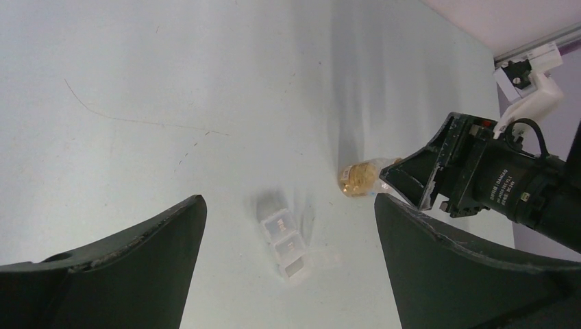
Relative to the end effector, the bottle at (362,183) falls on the right.
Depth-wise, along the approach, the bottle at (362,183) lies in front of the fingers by 0.153m.
